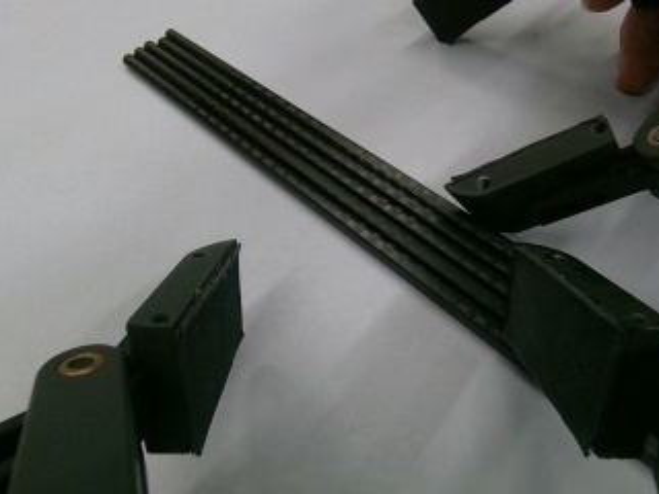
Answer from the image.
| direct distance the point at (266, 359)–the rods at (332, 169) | 58 mm. |
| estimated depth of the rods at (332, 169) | 134 mm. |
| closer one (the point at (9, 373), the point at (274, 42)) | The point at (9, 373). |
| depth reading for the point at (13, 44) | 160 mm. |
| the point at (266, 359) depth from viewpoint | 110 mm. |
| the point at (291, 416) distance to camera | 103 mm. |
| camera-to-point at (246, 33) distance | 169 mm. |
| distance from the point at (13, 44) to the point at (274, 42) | 93 mm. |
